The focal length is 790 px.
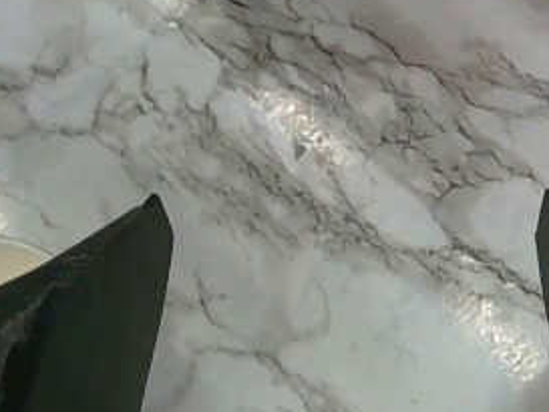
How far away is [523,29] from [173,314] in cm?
22.9

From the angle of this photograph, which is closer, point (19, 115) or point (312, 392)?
point (312, 392)

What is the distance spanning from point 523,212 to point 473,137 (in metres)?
0.045

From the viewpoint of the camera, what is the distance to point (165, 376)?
400mm

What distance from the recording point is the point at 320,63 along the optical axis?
406 millimetres

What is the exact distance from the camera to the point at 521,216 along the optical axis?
386mm

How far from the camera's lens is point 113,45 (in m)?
0.419

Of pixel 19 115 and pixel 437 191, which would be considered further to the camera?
pixel 19 115

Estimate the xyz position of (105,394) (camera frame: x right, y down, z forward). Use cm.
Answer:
(-2.4, 2.7, 12.4)

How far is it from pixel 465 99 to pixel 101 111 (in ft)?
0.612

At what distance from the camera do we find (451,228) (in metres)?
0.390

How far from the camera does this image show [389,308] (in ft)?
1.279

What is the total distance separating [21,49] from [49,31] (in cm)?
1.7

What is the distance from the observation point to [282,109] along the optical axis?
0.405 meters

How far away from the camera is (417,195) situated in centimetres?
39.3

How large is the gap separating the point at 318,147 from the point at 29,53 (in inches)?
6.27

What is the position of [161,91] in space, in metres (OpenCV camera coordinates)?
(-0.057, -0.060, 0.414)

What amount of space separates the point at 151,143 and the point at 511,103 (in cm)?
18.5

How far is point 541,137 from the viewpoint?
388 mm

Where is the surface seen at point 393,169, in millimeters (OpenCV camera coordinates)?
(60, -18, 396)
